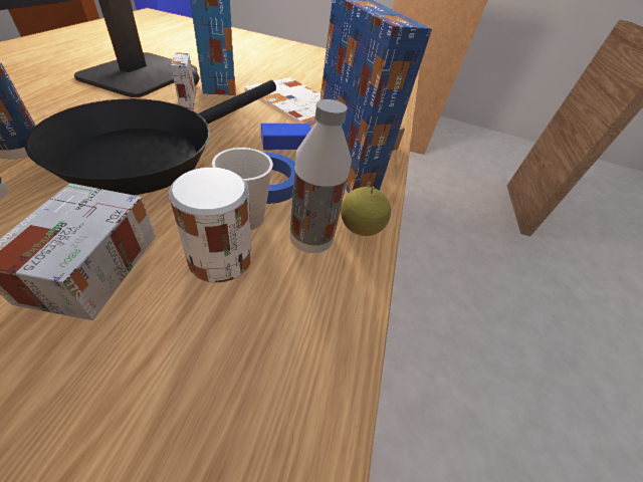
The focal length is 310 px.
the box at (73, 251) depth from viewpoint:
284 millimeters.
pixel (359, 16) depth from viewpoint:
390 millimeters.
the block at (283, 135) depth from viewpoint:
555 millimeters.
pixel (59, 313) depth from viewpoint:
306 millimeters.
